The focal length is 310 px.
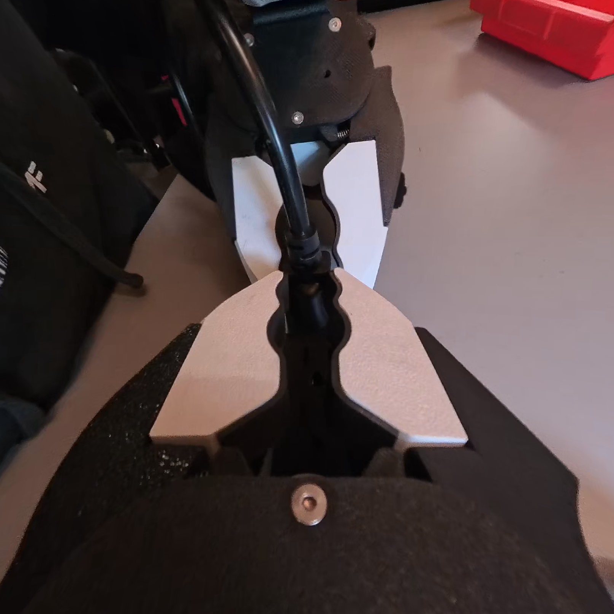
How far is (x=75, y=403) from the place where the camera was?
203 millimetres

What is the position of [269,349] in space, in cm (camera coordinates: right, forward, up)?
(-1.0, 8.5, -1.2)

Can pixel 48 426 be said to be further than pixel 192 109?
No

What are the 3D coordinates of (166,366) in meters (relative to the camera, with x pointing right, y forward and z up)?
(-0.036, 0.081, -0.015)

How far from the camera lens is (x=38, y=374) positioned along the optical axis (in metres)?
0.191

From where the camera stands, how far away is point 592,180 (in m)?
0.222

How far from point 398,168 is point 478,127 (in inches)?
8.45

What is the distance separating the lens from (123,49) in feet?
0.874

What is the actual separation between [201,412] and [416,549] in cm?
4.7

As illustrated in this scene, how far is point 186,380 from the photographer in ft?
0.253

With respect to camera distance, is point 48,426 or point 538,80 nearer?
point 48,426

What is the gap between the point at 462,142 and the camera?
0.273 metres

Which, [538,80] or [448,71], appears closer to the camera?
[538,80]

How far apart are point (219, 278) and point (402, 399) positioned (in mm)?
194

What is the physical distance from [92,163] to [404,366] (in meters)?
0.265

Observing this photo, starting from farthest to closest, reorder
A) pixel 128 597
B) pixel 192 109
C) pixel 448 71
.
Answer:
1. pixel 448 71
2. pixel 192 109
3. pixel 128 597

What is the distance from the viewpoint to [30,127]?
0.183 metres

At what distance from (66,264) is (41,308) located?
0.104 ft

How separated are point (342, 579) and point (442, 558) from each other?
1.5cm

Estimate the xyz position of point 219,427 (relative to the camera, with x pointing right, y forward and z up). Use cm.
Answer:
(-1.8, 6.7, -2.5)

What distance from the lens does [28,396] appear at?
185 mm

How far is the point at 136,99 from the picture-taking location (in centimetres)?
64.4

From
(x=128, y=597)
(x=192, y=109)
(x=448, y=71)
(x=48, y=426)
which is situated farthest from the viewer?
(x=448, y=71)
